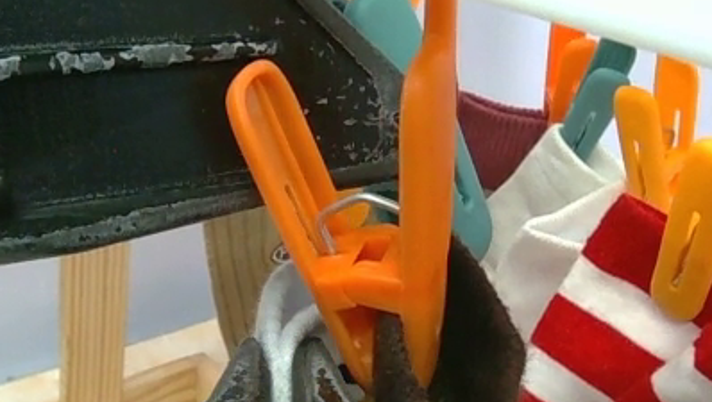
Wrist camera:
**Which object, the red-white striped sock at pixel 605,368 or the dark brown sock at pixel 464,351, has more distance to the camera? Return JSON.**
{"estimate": "red-white striped sock"}

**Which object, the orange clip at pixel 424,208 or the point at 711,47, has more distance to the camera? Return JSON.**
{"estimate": "orange clip at pixel 424,208"}

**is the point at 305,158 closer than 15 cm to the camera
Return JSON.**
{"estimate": true}

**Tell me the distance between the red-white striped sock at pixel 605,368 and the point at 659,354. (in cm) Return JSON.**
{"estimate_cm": 1.6}

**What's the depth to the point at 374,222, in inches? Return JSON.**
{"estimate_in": 5.0}

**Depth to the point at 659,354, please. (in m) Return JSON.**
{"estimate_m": 0.211}

